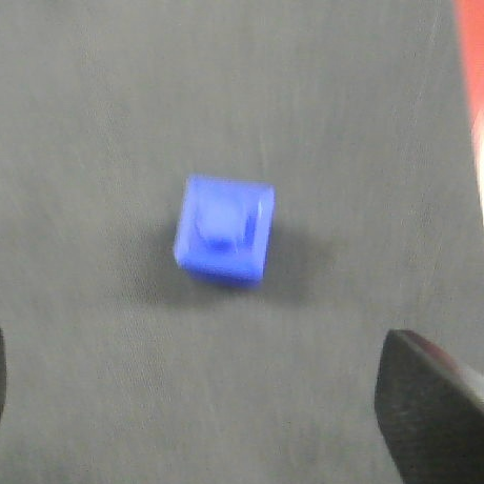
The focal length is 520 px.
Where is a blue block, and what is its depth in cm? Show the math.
Location: (226, 215)
Opposite edges: (178, 224), (268, 237)
Size in pixels = √((268 − 178)² + (237 − 224)²) = 91 px
Real size ≈ 4.5 cm
Distance = focal length × real size / size in pixels = 520 × 4.5 / 91 = 25.7 cm
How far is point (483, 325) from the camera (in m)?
0.30
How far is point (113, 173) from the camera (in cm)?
34.5
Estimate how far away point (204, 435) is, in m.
0.31
